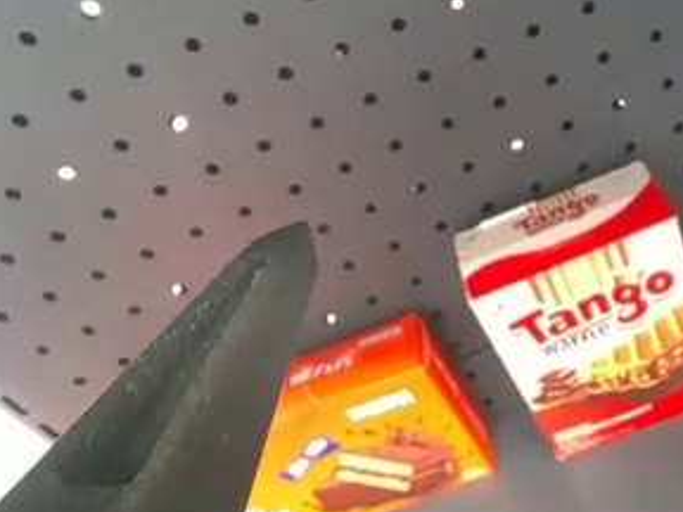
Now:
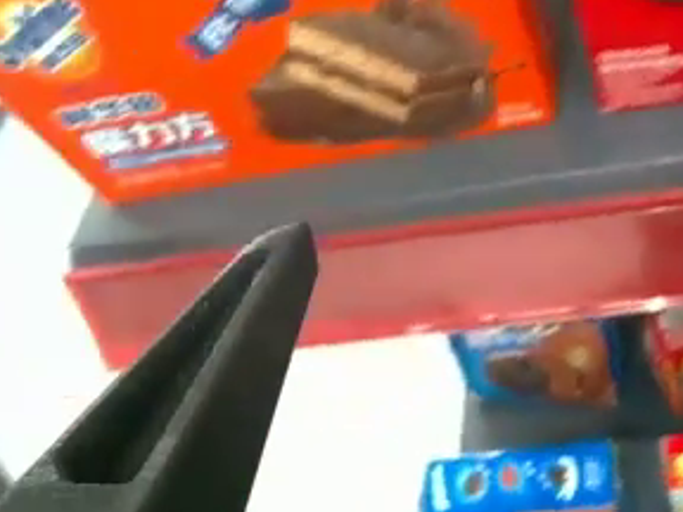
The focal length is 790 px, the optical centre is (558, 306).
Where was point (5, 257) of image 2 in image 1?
out of view
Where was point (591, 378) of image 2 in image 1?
out of view
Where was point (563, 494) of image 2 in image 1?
out of view
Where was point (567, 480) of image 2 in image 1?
out of view
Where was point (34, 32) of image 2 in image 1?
out of view
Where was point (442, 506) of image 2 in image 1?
out of view
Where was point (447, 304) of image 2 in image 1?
out of view
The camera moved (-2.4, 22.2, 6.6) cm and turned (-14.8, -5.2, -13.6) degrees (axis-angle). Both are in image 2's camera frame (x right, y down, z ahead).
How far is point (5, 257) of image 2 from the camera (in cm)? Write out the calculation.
Match in image 1: out of view, so can't triangulate
Estimated depth ≈ 153.6 cm
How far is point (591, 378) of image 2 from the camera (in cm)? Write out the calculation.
Match in image 1: out of view, so can't triangulate
Estimated depth ≈ 59.6 cm
